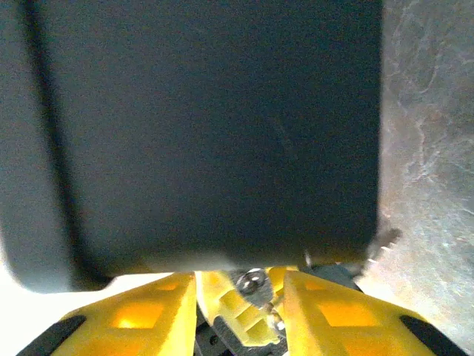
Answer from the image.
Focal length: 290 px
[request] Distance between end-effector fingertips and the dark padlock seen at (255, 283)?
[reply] 0.9 inches, roughly.
